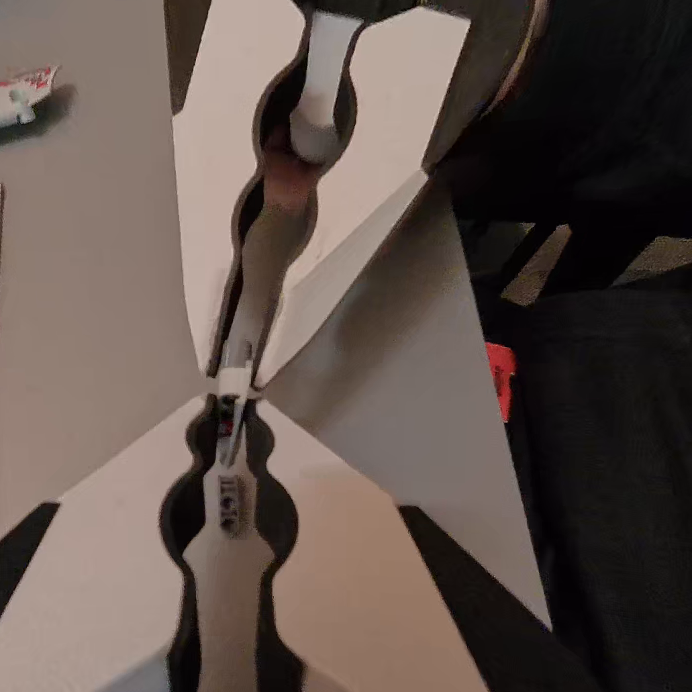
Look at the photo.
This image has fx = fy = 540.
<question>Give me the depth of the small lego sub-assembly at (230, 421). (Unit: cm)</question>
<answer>about 13.5 cm</answer>
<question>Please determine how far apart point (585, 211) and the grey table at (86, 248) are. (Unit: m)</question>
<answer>about 0.256 m</answer>
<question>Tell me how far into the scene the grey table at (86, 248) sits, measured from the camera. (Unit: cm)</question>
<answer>about 23.5 cm</answer>
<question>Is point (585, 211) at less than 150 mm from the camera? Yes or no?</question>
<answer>no</answer>
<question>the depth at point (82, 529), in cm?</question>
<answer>about 7.9 cm</answer>
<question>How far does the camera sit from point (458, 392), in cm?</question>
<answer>about 24.2 cm</answer>
